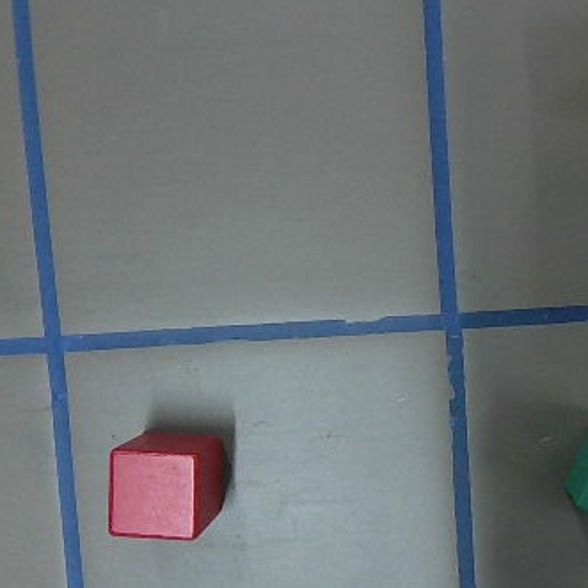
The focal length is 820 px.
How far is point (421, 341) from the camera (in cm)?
48.9
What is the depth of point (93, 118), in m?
0.482
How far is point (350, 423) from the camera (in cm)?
49.4
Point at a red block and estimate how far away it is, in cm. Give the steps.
Location: (166, 476)
Edge pixels: (111, 483), (225, 488)
Span in pixels = sqrt((225 - 111)^2 + (488 - 483)^2) = 114 px
Actual span: about 6.6 cm
Depth = focal length * actual span / span in pixels = 820 * 6.6 / 114 = 47.5 cm
